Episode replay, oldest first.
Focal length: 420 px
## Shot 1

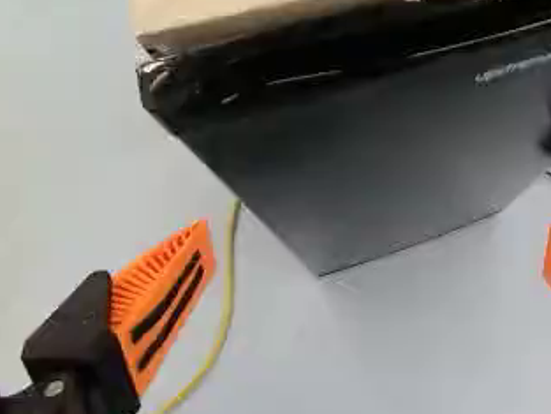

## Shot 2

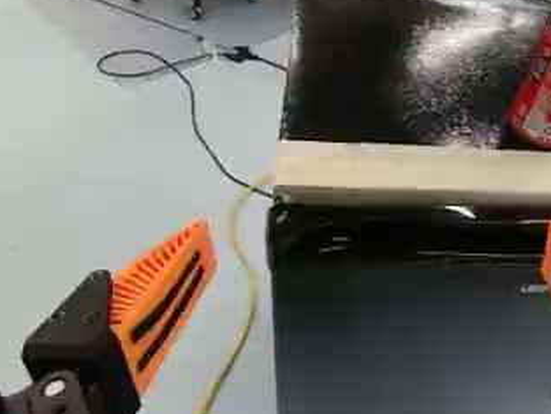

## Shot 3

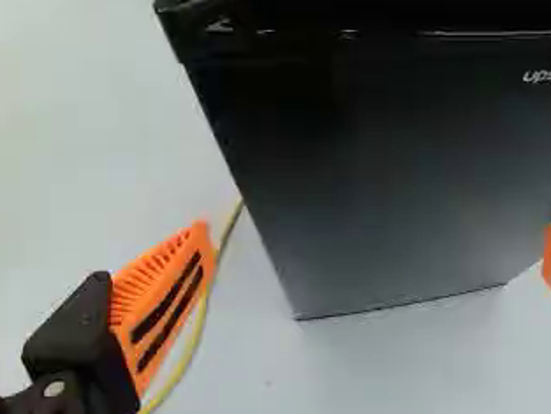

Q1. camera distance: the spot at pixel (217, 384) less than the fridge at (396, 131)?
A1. No.

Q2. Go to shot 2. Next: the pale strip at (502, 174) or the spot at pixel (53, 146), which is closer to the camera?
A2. the pale strip at (502, 174)

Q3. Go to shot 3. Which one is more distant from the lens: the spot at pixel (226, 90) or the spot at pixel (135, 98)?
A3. The spot at pixel (135, 98) is further away.

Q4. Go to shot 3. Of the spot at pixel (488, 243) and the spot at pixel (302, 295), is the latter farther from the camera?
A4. Yes.

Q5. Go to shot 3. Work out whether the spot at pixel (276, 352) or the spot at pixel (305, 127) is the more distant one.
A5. The spot at pixel (276, 352) sits farther back.

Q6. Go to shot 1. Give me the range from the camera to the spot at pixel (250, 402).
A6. The spot at pixel (250, 402) sits about 36.4 inches away.

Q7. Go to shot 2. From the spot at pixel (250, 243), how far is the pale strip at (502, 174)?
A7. 37.6 inches or so.

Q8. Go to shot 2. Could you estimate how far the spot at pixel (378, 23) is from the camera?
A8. About 19.4 inches.

